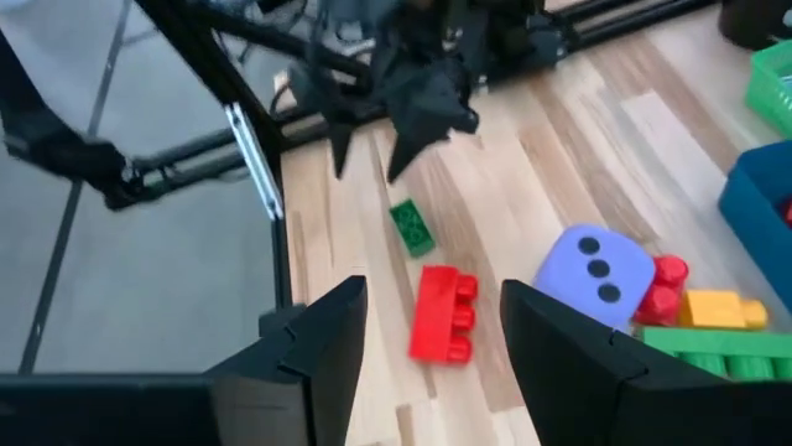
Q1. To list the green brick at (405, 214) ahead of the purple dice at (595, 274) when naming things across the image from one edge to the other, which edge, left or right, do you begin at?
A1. Left.

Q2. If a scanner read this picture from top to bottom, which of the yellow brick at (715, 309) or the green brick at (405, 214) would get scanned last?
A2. The yellow brick.

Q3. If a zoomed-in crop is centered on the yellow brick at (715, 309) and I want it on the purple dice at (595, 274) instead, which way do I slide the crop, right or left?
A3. Left.

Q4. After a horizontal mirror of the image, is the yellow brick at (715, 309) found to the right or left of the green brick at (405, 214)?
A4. Left.

